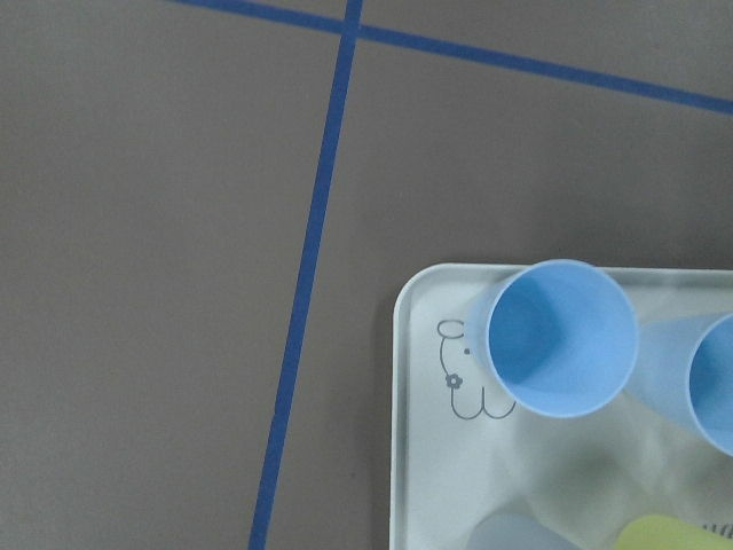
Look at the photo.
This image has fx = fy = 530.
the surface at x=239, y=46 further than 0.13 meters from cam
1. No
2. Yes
2
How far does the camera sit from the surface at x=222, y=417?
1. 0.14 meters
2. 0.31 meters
2
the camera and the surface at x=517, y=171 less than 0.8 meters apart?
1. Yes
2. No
1
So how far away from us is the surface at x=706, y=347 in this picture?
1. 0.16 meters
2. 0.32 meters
2
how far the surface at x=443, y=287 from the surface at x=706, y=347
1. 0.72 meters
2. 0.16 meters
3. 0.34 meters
2
